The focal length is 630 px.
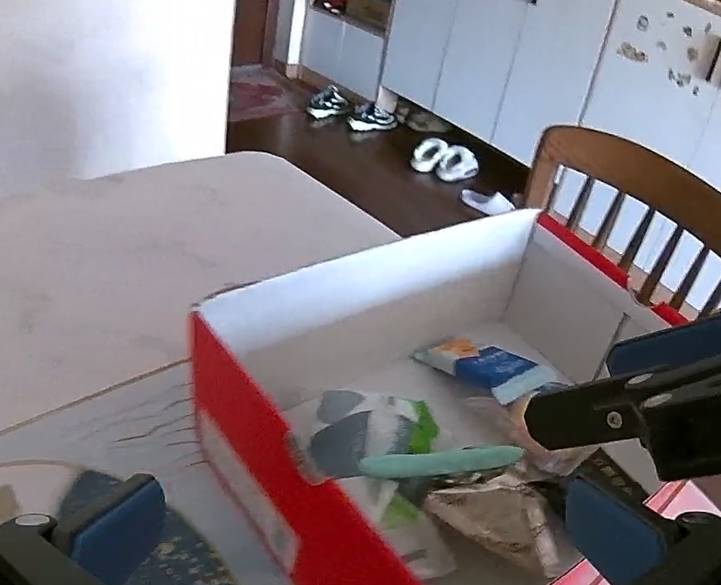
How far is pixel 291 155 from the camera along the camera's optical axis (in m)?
2.355

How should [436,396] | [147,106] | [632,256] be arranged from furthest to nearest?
[147,106], [632,256], [436,396]

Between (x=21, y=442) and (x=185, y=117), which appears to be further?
(x=185, y=117)

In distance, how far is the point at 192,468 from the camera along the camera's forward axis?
0.354m

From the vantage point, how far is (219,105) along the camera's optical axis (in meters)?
1.359

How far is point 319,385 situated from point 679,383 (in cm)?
29.3

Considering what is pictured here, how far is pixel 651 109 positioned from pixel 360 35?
138.9cm

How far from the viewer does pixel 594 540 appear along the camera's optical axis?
0.115 meters

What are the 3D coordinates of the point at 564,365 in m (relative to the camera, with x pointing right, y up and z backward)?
(0.158, -0.055, -0.468)

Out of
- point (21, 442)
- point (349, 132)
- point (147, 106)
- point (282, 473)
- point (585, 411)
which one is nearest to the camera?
point (585, 411)

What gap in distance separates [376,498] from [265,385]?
105 mm

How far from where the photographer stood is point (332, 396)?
0.376 metres

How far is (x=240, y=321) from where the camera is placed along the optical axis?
12.94 inches

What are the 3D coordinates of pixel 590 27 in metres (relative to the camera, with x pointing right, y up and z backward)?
(0.732, 0.862, -1.806)

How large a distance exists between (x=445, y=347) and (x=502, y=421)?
74 mm

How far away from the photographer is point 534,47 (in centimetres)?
199.3

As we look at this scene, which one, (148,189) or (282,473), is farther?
(148,189)

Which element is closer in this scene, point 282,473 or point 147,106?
point 282,473

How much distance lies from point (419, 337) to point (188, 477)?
0.625 feet

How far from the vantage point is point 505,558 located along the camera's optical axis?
29.5 cm

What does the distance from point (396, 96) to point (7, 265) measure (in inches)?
93.41

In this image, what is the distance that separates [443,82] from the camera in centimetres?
236.9

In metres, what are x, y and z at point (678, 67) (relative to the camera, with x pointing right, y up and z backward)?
(0.937, 0.682, -1.619)
